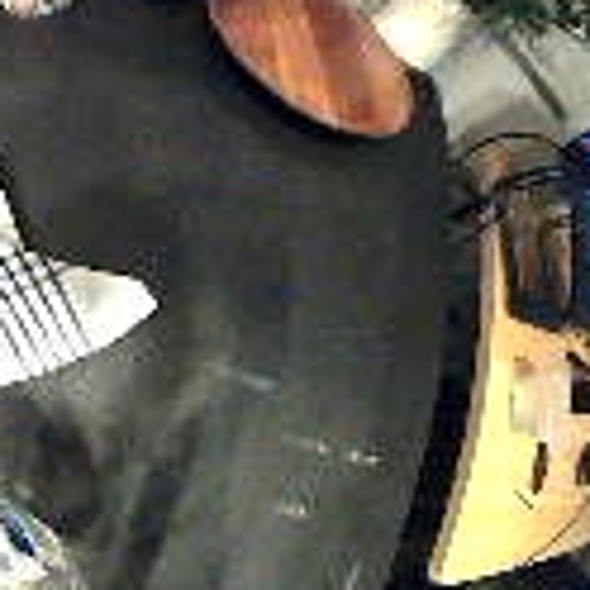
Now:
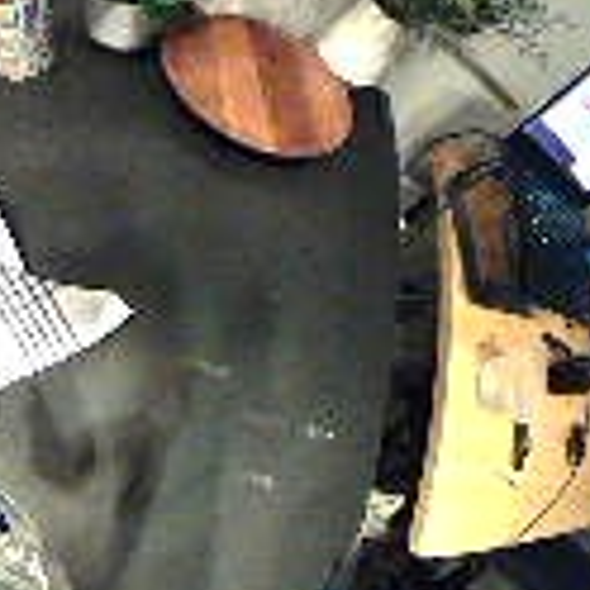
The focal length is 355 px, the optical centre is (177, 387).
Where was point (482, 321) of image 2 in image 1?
[518, 334]
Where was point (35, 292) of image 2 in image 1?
[35, 274]
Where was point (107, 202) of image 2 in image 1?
[130, 166]
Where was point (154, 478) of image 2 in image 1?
[173, 498]
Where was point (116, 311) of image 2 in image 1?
[135, 302]
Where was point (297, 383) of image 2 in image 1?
[334, 393]
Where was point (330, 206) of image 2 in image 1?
[381, 196]
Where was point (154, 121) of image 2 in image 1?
[191, 80]
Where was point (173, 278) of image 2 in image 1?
[203, 266]
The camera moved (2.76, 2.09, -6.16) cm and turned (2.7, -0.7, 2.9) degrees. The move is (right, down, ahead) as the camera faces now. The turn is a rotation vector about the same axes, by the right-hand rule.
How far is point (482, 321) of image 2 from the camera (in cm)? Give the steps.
Same point in image 1: (518, 334)
Lens distortion: too large to triangulate
Depth ≈ 49.3 cm
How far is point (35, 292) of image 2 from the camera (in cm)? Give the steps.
Same point in image 1: (35, 274)
Lens distortion: too large to triangulate
Depth ≈ 28.1 cm
